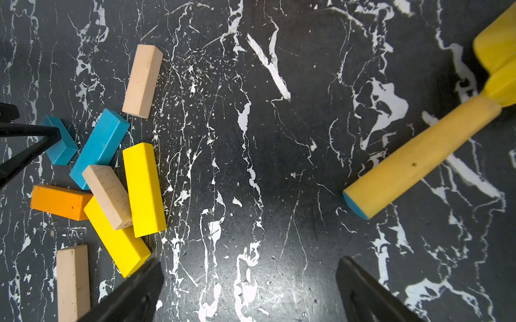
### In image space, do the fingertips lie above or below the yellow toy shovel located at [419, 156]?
below

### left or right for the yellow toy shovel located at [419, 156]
right

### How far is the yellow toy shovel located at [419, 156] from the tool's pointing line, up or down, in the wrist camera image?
up: 3.8cm

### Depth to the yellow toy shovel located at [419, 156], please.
approx. 12.0cm

